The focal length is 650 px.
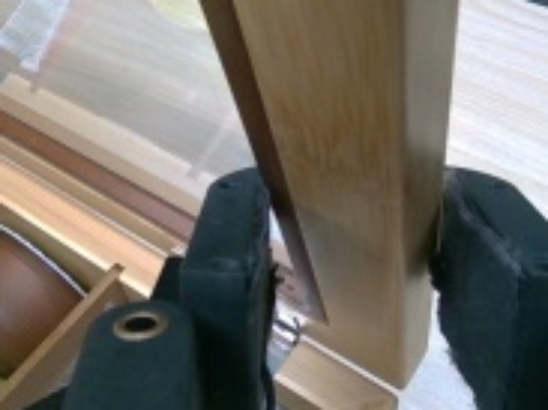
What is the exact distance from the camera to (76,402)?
0.193ft

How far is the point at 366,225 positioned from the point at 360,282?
18 mm

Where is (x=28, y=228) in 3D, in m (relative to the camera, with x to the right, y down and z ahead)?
(-0.072, 0.007, 0.194)

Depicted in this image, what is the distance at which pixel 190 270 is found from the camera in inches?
2.89

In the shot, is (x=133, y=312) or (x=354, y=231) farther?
(x=354, y=231)

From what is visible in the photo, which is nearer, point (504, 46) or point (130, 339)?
point (130, 339)

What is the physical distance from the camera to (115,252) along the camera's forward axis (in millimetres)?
181

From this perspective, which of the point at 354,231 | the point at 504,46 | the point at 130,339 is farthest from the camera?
the point at 504,46

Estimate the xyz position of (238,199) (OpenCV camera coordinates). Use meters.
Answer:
(-0.005, -0.001, 0.090)

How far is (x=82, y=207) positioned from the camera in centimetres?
19.1

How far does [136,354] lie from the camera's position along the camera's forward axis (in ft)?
0.21

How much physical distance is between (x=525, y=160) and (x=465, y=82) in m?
0.06

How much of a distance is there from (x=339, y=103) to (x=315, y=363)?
0.317 ft

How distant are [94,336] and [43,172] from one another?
5.54 inches

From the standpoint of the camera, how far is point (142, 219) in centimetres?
18.0

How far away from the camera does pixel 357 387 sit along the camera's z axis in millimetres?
152

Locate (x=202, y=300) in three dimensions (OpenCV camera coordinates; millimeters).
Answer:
(-8, 11, 74)

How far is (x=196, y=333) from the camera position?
7.4 centimetres

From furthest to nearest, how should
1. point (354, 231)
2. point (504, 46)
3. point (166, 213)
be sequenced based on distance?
point (504, 46), point (166, 213), point (354, 231)

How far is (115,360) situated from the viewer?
6.3cm

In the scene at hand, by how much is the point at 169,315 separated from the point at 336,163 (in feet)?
0.09
